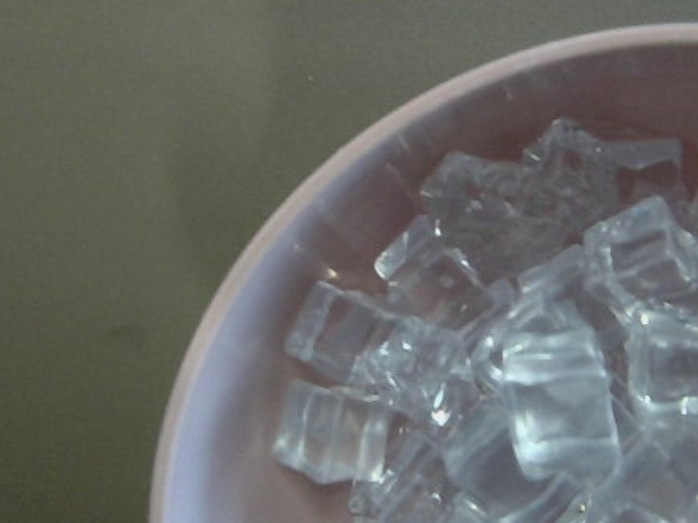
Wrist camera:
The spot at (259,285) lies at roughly 14.9 centimetres from the camera.
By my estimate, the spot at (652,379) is 16.7 centimetres from the camera.
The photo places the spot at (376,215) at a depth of 17.8 centimetres.
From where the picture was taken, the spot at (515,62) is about 12.8 centimetres away.
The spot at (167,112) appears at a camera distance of 23.8 centimetres.
